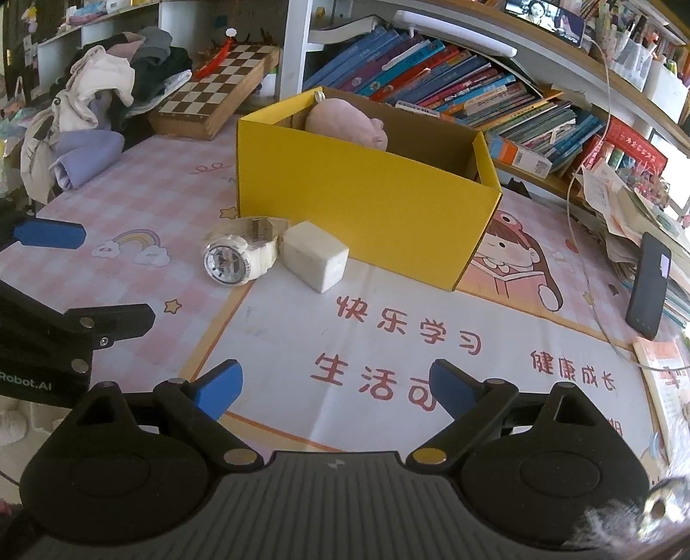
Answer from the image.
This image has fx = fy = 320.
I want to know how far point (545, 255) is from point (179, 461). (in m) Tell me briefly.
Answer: It's about 0.486 m.
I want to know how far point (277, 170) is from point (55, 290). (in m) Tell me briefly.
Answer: It's about 0.256 m.
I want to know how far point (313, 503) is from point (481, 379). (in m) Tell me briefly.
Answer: It's about 0.240 m.
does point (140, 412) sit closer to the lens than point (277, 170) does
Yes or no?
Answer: Yes
